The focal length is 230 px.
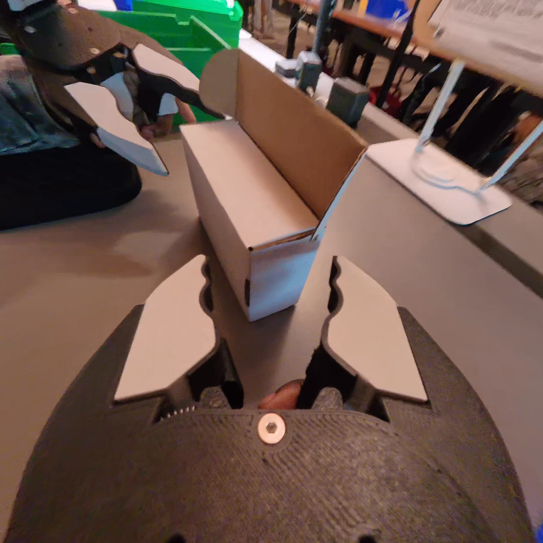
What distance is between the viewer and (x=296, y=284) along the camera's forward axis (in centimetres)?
18.9

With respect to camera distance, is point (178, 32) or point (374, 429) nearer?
point (374, 429)

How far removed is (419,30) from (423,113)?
8.178 feet

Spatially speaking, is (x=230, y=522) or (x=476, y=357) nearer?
(x=230, y=522)

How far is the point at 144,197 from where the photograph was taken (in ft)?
0.961

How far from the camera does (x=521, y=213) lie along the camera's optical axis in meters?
0.378

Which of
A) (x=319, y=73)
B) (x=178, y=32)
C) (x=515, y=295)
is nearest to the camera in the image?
(x=515, y=295)

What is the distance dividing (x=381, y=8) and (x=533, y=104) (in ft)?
4.213

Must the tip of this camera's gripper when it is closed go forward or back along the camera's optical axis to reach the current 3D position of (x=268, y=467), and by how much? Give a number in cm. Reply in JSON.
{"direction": "back", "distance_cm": 10.1}

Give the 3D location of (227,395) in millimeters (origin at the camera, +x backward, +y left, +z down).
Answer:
(-177, 34, 96)

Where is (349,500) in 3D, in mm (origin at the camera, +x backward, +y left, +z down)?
(-40, -14, 41)

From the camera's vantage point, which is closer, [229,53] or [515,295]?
[229,53]

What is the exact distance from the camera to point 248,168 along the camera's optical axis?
0.554 feet

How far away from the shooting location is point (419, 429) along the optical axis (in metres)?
0.054

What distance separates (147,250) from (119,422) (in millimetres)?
224

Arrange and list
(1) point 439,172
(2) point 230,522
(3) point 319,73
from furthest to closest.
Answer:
(3) point 319,73 → (1) point 439,172 → (2) point 230,522

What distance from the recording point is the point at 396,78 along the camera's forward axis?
2.610m

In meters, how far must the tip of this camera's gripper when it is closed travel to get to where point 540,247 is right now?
0.437

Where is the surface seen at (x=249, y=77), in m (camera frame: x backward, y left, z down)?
(-0.170, 0.016, -0.144)

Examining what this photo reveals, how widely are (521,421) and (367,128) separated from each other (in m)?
0.535

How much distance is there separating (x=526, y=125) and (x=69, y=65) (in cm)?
279.7

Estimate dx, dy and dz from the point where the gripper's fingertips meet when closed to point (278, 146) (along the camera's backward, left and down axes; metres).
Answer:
(-0.015, -0.005, -0.080)

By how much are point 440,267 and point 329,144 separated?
0.253 m

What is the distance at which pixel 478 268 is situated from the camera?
292 millimetres

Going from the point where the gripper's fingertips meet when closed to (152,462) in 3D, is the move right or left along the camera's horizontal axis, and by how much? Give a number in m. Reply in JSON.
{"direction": "left", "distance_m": 0.023}

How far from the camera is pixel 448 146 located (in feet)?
5.344

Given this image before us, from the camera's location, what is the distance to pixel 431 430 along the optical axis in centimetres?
5.3
